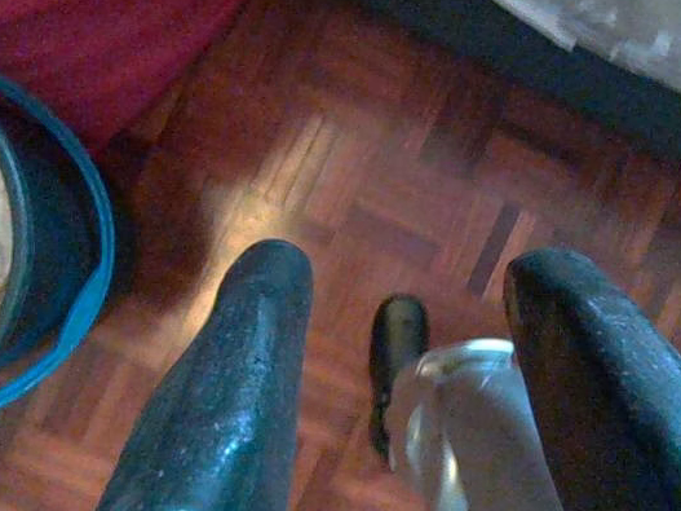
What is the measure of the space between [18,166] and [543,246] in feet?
1.811

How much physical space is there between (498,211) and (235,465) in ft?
2.060

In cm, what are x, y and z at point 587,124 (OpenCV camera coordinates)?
(31.3, -16.5, 64.1)

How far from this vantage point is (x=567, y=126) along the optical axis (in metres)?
0.640

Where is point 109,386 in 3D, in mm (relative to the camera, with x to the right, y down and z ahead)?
(-276, 156, 645)

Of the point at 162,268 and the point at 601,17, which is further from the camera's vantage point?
the point at 162,268

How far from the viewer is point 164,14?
517mm

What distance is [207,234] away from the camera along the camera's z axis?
25.08 inches

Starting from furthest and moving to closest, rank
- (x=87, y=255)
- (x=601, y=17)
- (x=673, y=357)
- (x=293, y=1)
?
(x=293, y=1) → (x=87, y=255) → (x=601, y=17) → (x=673, y=357)

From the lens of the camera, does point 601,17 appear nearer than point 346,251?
Yes

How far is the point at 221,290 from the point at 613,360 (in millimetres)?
56

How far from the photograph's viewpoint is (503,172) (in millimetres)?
641

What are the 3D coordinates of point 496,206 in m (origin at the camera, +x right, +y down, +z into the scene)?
(0.195, -0.061, 0.643)

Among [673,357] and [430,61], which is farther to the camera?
[430,61]

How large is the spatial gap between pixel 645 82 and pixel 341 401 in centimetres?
48.6

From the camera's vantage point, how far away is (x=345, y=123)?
636mm

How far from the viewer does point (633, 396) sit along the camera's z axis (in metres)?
0.059

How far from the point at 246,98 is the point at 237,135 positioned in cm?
4.5

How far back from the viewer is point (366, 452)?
650mm

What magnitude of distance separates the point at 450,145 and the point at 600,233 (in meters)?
0.222

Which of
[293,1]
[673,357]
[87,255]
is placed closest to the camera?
[673,357]

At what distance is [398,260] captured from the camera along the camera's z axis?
0.644 meters

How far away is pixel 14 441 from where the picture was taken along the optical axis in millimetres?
647
